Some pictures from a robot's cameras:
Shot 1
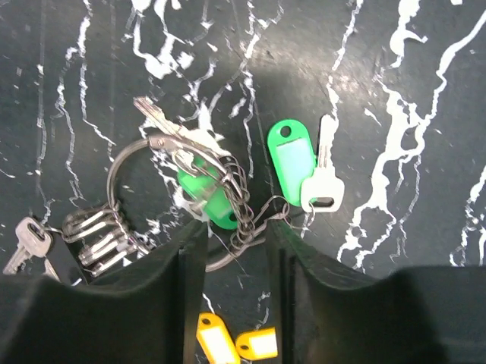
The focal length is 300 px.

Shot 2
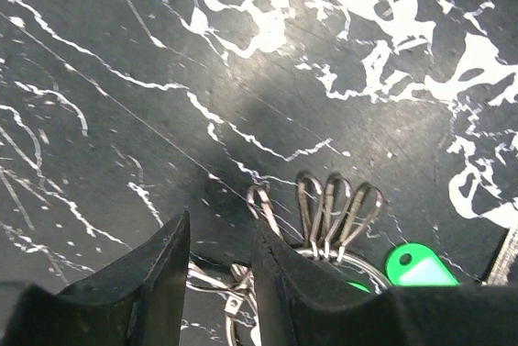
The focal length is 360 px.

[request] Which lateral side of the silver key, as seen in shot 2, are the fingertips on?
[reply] left
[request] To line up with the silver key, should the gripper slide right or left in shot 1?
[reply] left
